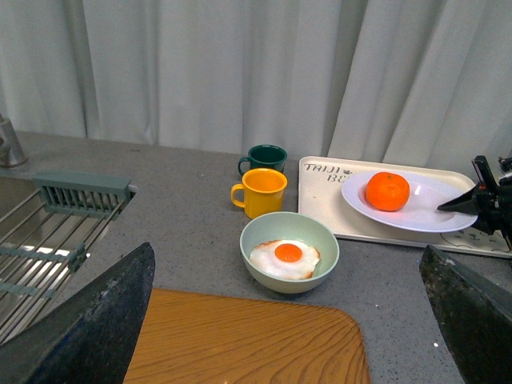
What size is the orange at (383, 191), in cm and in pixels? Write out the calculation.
Actual span ≈ 7.2 cm
Edge pixels: (366, 191), (409, 191)
Apparent span = 409 − 366 = 43 px
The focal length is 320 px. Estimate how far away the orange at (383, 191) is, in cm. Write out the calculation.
Distance from the camera = focal length × actual span / apparent span = 320 × 7.2 / 43 = 53.6 cm
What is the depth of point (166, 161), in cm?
73.3
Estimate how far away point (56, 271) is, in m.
0.493
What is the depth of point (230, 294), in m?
0.422
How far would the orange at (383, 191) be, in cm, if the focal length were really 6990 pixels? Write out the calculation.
Distance from the camera = focal length × actual span / apparent span = 6990 × 7.2 / 43 = 1170.4 cm
